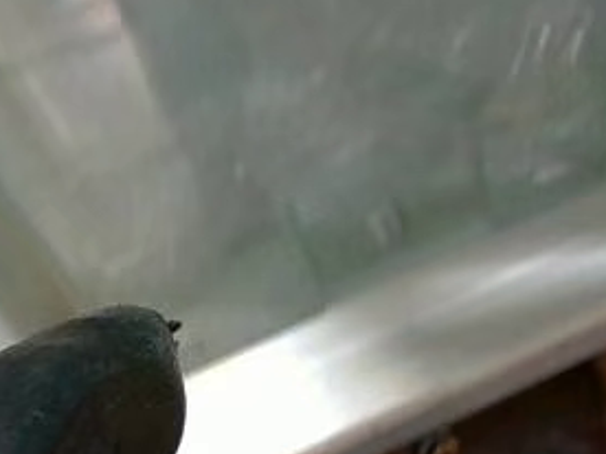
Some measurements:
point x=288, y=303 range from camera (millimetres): 475
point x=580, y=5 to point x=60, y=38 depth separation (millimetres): 61
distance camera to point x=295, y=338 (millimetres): 472
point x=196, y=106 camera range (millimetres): 414
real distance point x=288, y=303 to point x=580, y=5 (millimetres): 210
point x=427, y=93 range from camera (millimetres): 444
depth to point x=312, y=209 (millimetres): 461
